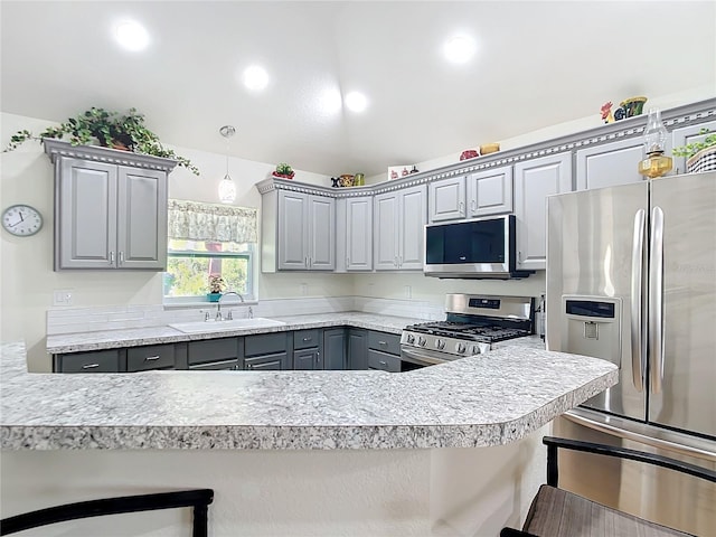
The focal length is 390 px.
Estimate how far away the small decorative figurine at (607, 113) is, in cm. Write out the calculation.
Edges: (607, 101), (605, 123)
Actual size ~ 14.5 cm
Size in pixels = sqrt((607 - 605)**2 + (123 - 101)**2) = 22 px
Depth = focal length * actual size / size in pixels = 390 * 14.5 / 22 = 257.0 cm
